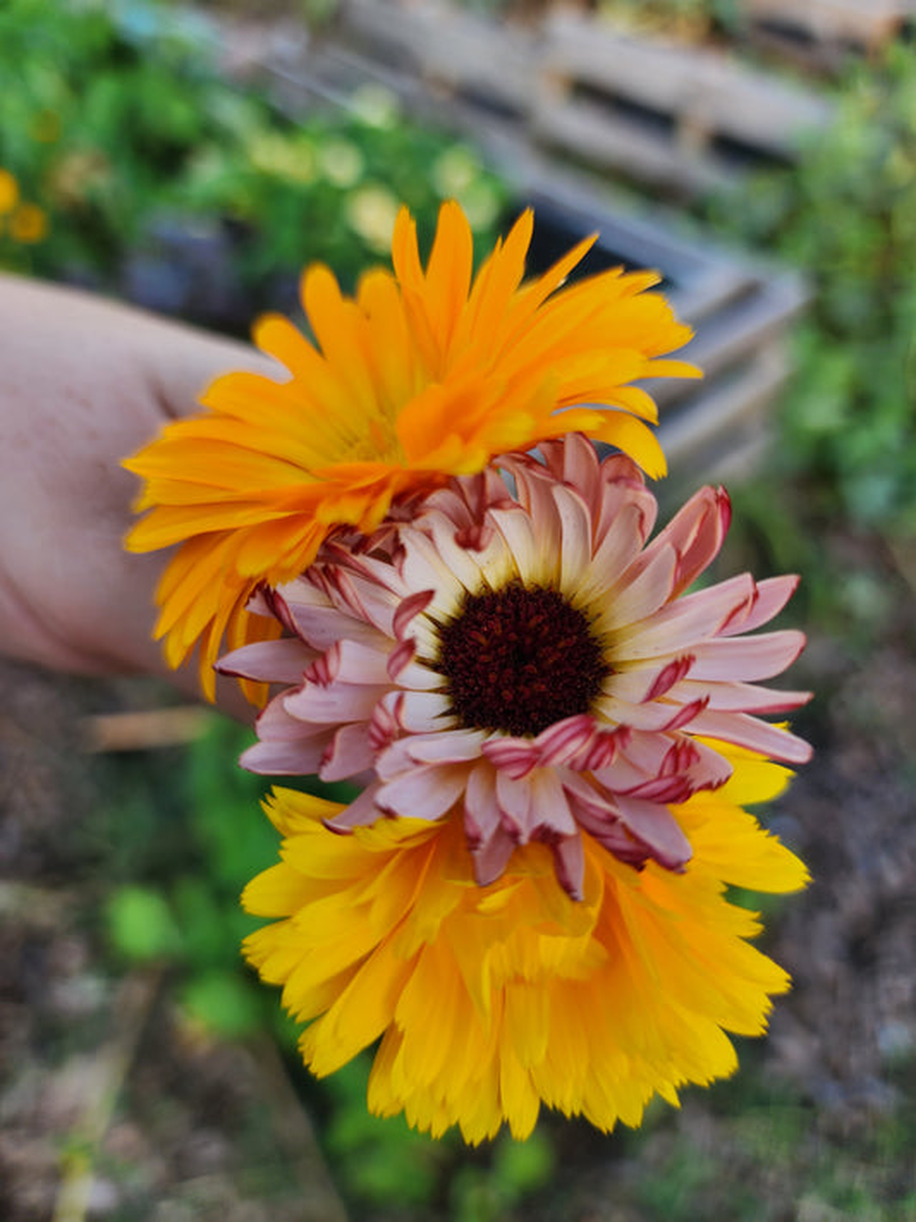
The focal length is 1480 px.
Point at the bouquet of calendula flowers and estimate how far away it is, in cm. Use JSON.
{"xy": [485, 686], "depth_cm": 16.9}
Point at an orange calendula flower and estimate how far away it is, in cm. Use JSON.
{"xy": [389, 415], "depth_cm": 17.6}
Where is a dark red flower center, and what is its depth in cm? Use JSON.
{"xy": [519, 660], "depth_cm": 17.1}
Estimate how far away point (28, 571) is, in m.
0.23
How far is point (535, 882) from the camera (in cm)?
15.4
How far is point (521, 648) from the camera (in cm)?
17.2
